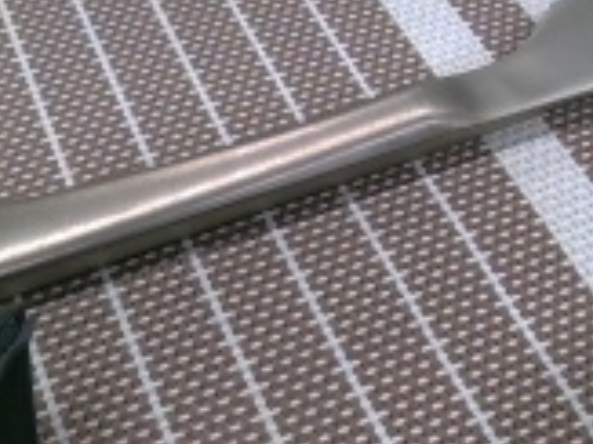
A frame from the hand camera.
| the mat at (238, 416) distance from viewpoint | 10.3 cm. |
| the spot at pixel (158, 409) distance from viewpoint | 10.3 cm. |
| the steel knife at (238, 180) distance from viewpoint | 11.9 cm. |
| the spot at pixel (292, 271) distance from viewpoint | 11.6 cm. |
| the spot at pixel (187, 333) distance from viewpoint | 11.0 cm. |
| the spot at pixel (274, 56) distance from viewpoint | 14.1 cm. |
